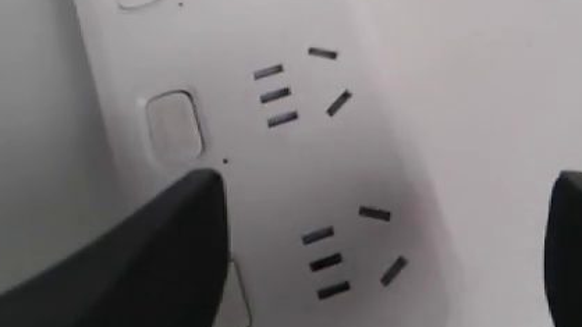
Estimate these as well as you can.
> how far is the power strip near column 234, row 67 off the gripper centerline, left or right?
0.036 m to the left.
> Approach-axis distance from fingertips to the power strip near column 234, row 67, please.
Around 0.060 m.
> Which vertical way does the arm shift, in its camera's picture, to aim straight at the power strip near column 234, row 67?
Up.
